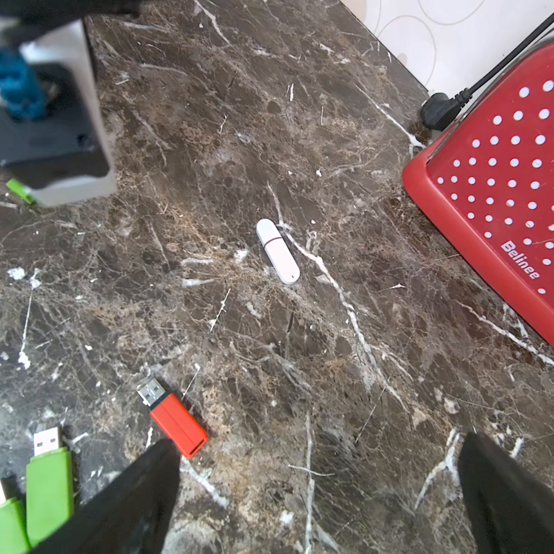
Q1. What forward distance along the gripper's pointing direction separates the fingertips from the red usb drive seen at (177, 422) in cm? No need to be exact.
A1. 8 centimetres

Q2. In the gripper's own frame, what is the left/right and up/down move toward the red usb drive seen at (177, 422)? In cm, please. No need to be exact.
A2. Left by 10 centimetres / down by 8 centimetres

